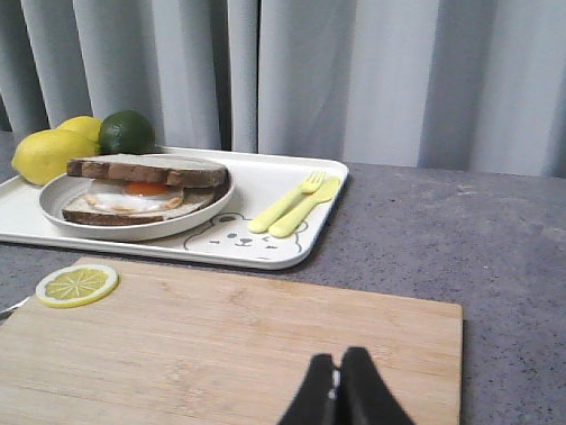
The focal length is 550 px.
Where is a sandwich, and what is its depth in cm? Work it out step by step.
Position in the image: (134, 189)
Edge pixels: (88, 190), (227, 190)
Apparent span = 227 - 88 = 139 px
Physical span ≈ 14.2 cm
Depth = focal length * physical span / apparent span = 550 * 14.2 / 139 = 56.2 cm
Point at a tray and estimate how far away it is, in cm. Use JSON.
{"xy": [9, 214], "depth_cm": 58.5}
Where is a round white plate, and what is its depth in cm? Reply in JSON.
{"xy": [64, 187], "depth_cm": 61.6}
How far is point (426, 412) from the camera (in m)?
0.329
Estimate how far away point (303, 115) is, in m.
0.762
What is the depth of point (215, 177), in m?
0.577
